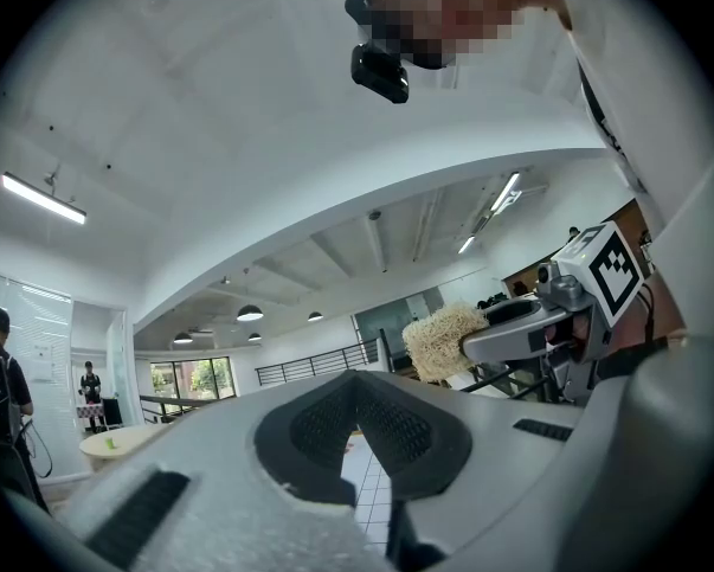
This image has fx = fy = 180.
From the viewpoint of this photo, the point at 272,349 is 7.283 m away.
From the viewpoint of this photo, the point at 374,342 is 7.048 m away.
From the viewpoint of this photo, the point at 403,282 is 7.042 m away.
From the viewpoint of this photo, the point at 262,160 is 1.576 m away.
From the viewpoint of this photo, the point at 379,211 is 2.650 m away.
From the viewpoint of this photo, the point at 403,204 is 3.700 m away.
